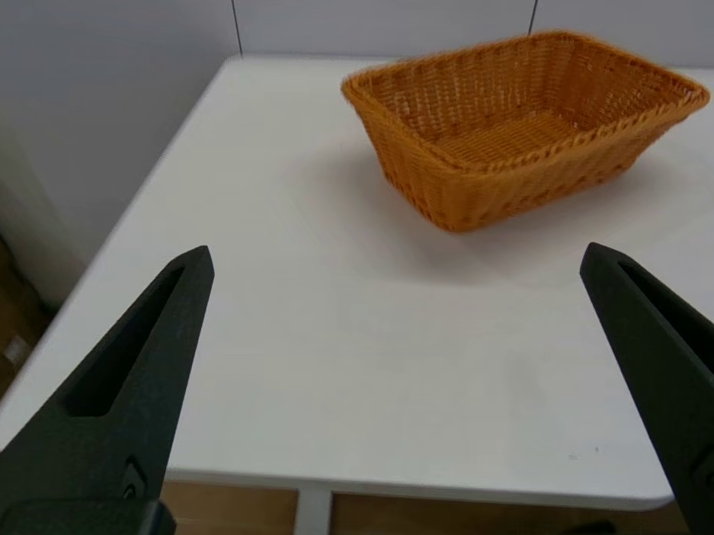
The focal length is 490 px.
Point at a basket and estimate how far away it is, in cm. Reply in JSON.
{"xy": [511, 120], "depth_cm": 56.3}
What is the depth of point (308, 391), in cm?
31.8
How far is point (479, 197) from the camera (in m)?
0.370
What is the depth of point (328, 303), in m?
0.370
